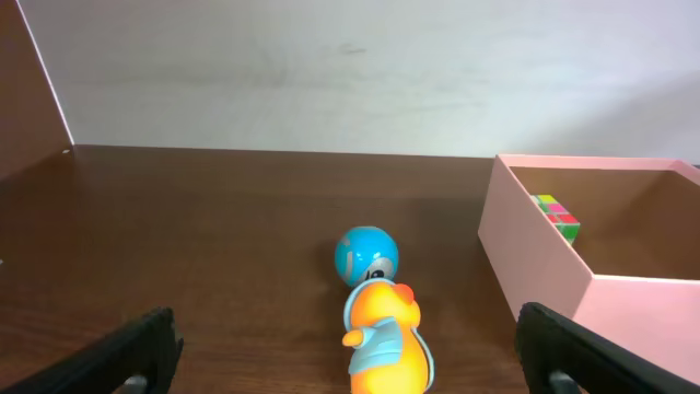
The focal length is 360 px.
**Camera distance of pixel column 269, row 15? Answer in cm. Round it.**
54 cm

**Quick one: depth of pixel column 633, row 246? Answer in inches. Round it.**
15 in

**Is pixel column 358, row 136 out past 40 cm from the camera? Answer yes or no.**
Yes

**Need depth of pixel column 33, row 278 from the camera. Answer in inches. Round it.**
14 in

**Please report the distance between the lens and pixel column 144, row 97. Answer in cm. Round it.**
61 cm

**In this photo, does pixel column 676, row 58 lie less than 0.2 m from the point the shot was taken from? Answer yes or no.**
No

